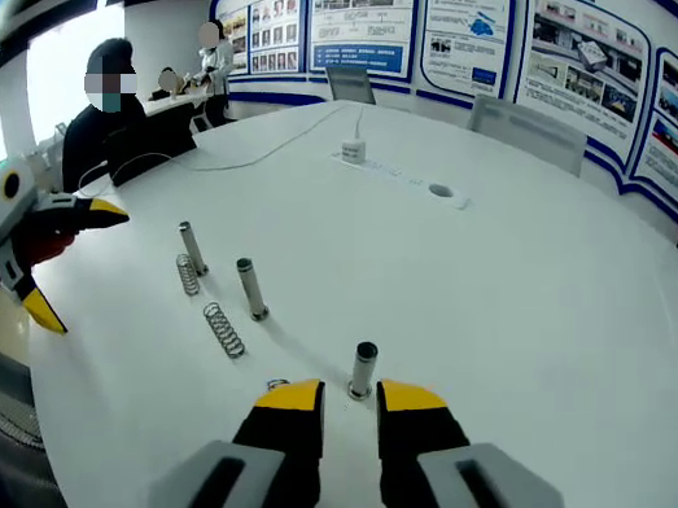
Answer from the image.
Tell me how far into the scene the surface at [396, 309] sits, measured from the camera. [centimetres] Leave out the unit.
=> 22.5
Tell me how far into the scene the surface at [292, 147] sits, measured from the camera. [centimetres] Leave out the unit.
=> 53.1
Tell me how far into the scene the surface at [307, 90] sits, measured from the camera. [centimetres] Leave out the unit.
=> 249.9
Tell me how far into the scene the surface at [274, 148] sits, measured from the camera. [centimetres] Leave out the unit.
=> 52.7
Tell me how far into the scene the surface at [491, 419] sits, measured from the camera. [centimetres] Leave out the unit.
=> 14.4
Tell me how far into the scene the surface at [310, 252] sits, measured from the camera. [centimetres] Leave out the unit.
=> 27.8
